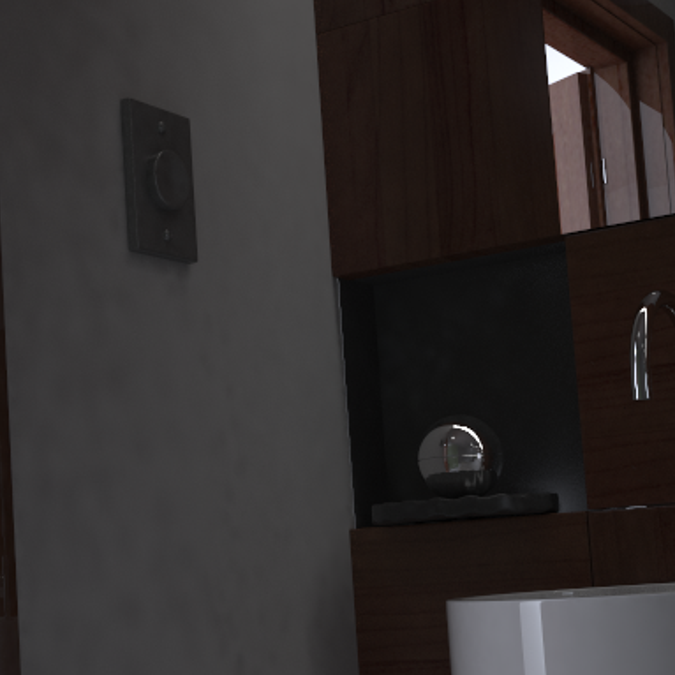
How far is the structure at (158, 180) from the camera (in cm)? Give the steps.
Edge pixels: (155, 107), (163, 258)
Actual size ~ 16.3 cm
Size in the image = sqrt((163 - 155)**2 + (258 - 107)**2) = 151 px
Focal length ~ 1560 px
Depth = focal length * actual size / size in the image = 1560 * 16.3 / 151 = 168.4 cm
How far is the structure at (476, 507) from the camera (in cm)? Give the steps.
Edge pixels: (371, 514), (558, 500)
Actual size ~ 22.3 cm
Size in the image = sqrt((558 - 371)**2 + (514 - 500)**2) = 188 px
Depth = focal length * actual size / size in the image = 1560 * 22.3 / 188 = 185.0 cm
